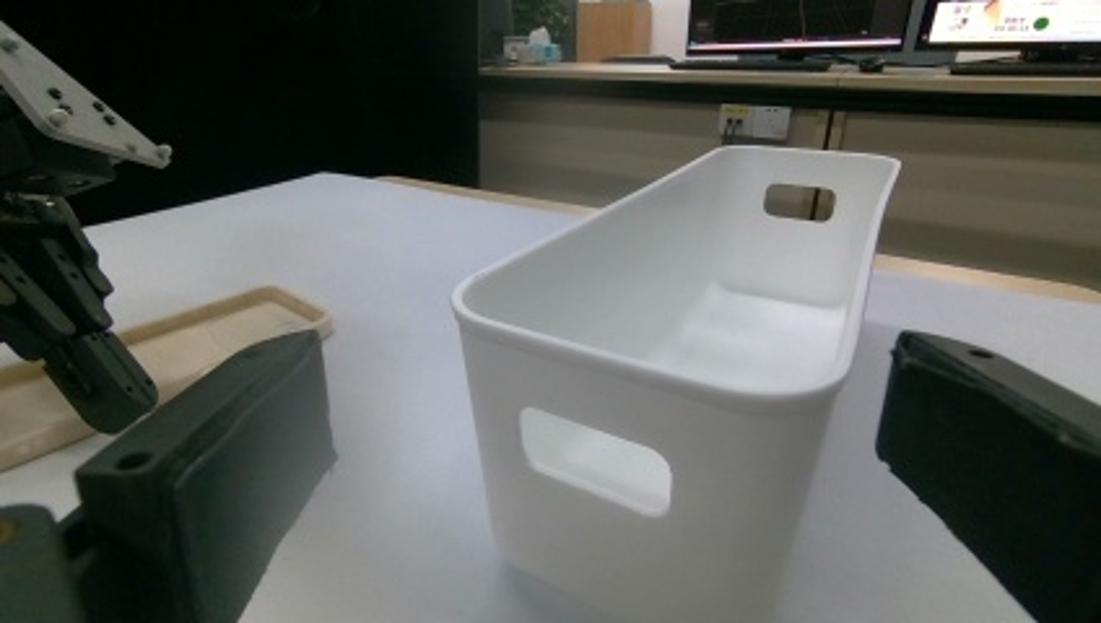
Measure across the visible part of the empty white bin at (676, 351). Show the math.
Real size: about 8.8 cm
Edge pixels: (455, 318), (832, 407)
Size in the image = sqrt((832 - 455)^2 + (407 - 318)^2) = 387 px
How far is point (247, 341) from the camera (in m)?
0.329
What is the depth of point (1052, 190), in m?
1.187
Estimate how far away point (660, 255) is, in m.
0.284
